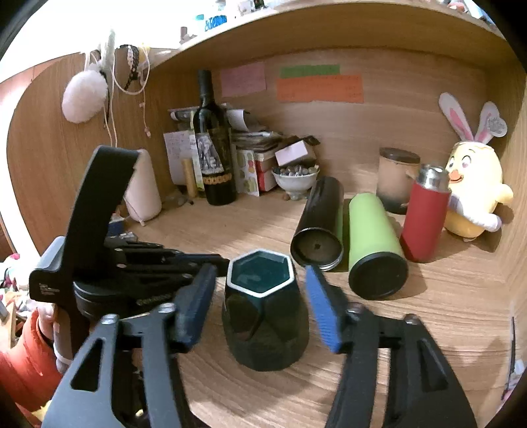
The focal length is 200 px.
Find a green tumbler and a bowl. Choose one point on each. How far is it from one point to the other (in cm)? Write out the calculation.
Green tumbler: at (377, 262), depth ≈ 16.8 cm
Bowl: at (297, 186), depth ≈ 43.2 cm
Difference in the image plane ≈ 11.7 cm
Depth difference = 43.2 - 16.8 = 26.4 cm
Total distance = sqrt(difference in the image plane^2 + depth difference^2) = sqrt(11.7^2 + 26.4^2) = 28.9 cm
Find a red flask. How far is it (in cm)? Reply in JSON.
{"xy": [430, 192], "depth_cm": 17.8}
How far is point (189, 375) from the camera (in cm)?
13.4
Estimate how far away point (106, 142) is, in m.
0.34
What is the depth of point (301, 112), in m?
0.44
